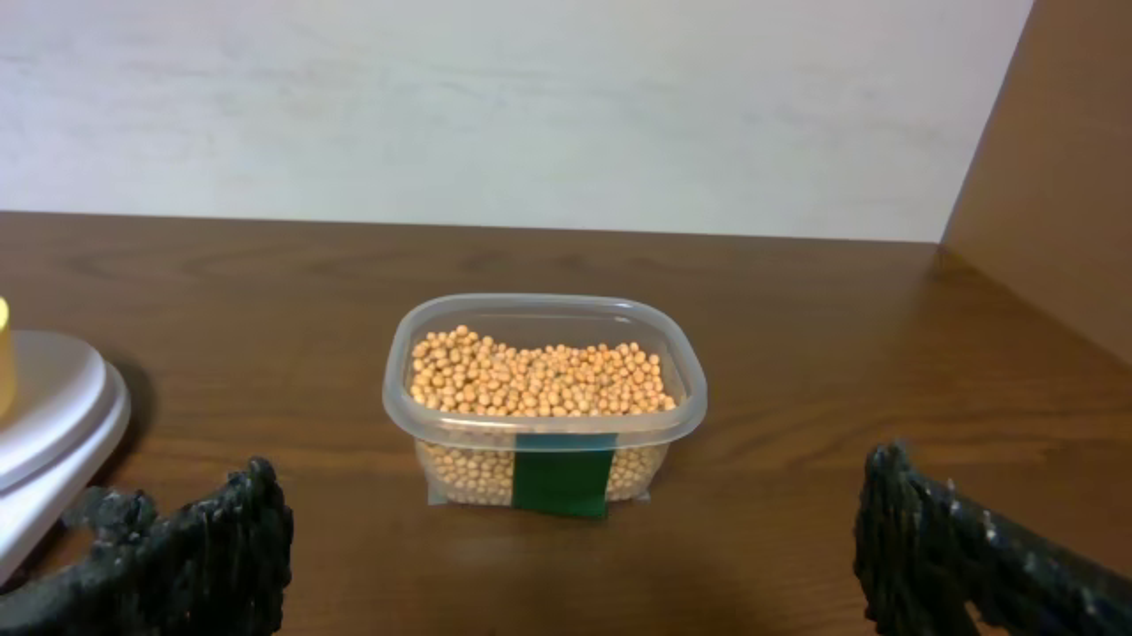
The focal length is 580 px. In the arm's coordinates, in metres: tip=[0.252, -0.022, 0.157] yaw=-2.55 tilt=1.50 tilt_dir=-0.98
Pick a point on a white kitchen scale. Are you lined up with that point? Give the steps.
White kitchen scale: pixel (64, 417)
Spot straight below the gripper: below the image
Error right in the image ≈ -0.237 m
Error up in the image ≈ 0.151 m
Image right, in the arm's axes = (cos(yaw), sin(yaw)) = (cos(-2.55), sin(-2.55)) = (-0.830, -0.558)
Image up, in the arm's axes = (-sin(yaw), cos(yaw)) = (0.558, -0.830)
Move = error right · image right + error up · image up = -0.237 · (-0.830, -0.558) + 0.151 · (0.558, -0.830) = (0.281, 0.007) m
New position = tip + move = (0.252, -0.022) + (0.281, 0.007) = (0.533, -0.015) m
Distance to move = √(0.281² + 0.007²) = 0.281 m
Lined up (within 0.02 m)? 0.281 ≥ 0.02, so no
